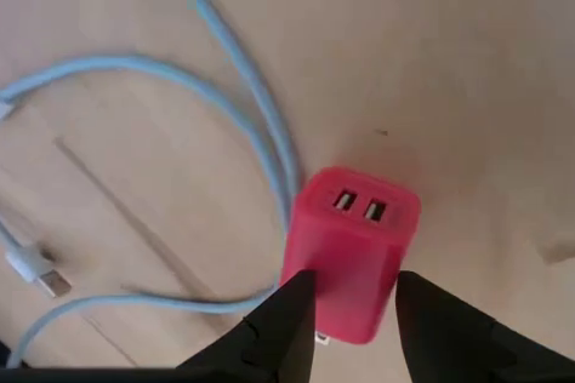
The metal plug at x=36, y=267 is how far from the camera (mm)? 191
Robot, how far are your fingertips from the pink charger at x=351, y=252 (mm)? 14
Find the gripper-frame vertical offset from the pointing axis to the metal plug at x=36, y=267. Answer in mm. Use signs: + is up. -31
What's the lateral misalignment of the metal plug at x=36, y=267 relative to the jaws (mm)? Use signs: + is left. +152
